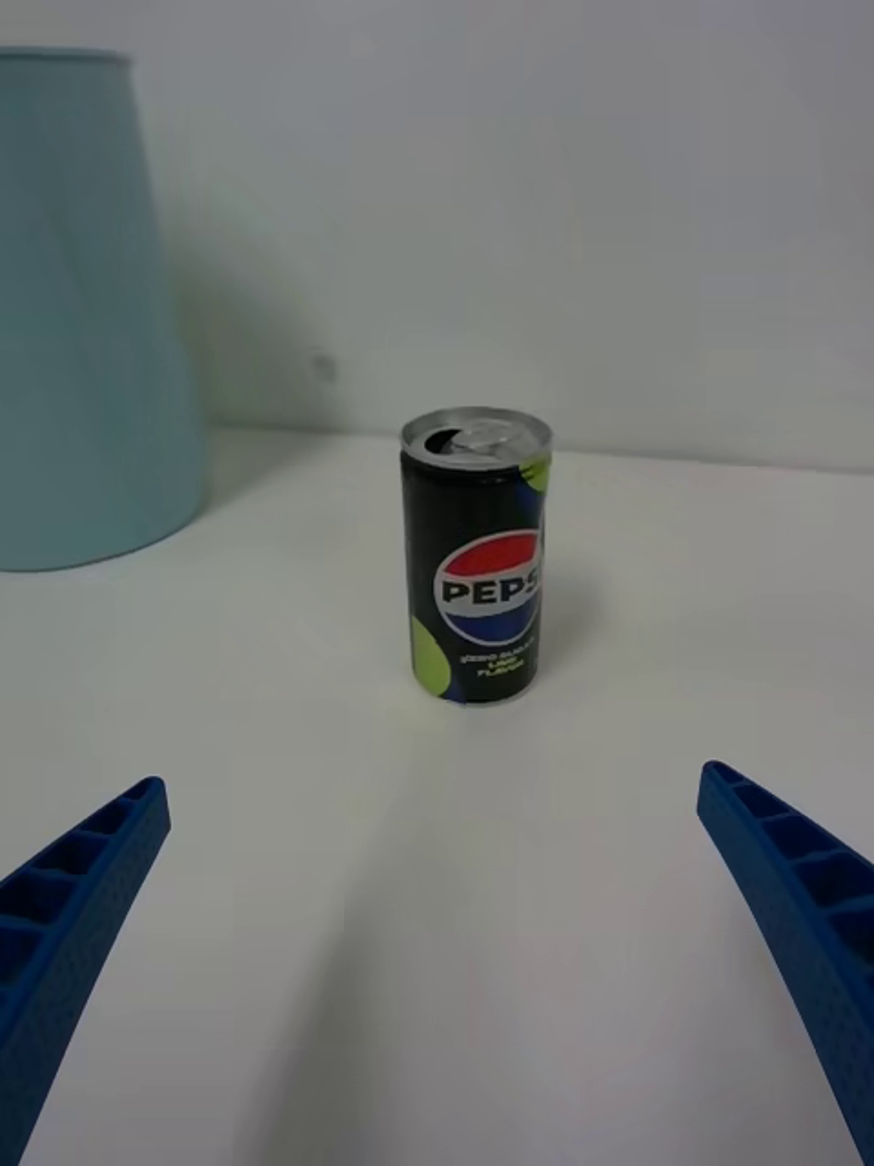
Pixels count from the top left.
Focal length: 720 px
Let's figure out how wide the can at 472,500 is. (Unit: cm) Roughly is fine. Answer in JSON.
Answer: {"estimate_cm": 5}
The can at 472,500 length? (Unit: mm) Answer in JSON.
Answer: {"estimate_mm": 111}
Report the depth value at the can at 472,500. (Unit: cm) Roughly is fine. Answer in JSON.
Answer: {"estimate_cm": 23}
